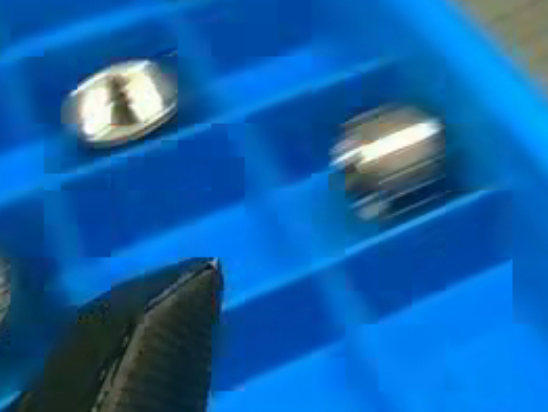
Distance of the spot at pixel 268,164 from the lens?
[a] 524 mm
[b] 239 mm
[b] 239 mm
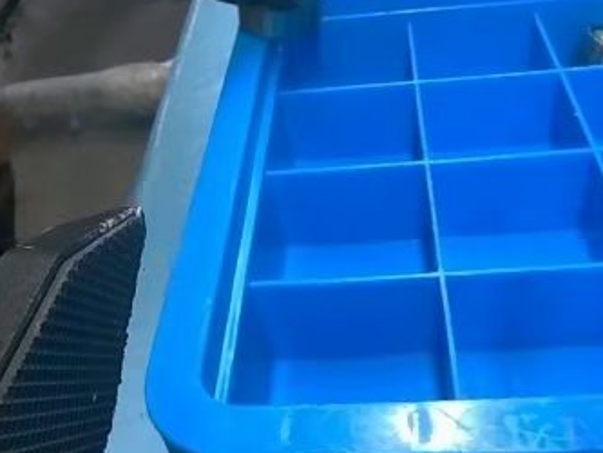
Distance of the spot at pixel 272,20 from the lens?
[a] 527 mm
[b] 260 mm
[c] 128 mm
[b] 260 mm
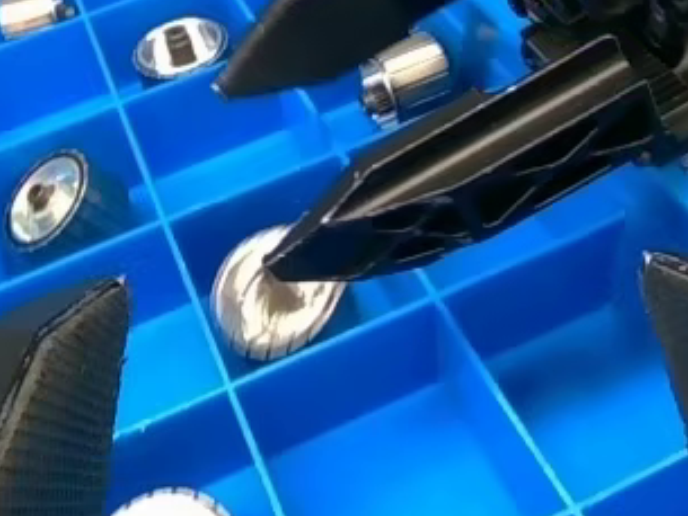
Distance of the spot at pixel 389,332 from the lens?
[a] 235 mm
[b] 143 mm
[a] 235 mm
